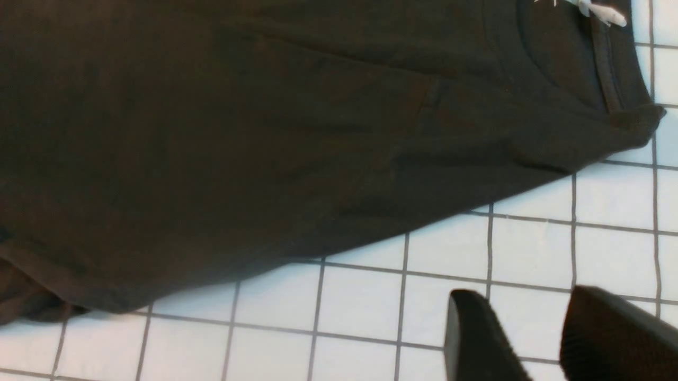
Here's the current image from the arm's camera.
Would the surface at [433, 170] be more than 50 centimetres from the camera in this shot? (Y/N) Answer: N
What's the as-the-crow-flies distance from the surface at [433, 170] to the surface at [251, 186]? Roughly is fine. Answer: Close to 11 centimetres.
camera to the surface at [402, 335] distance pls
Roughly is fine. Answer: About 28 centimetres from the camera.
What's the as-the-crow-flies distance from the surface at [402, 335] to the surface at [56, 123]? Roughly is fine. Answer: Roughly 26 centimetres.
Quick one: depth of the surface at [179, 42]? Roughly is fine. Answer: Close to 32 centimetres.
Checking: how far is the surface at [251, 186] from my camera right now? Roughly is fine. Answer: About 29 centimetres from the camera.
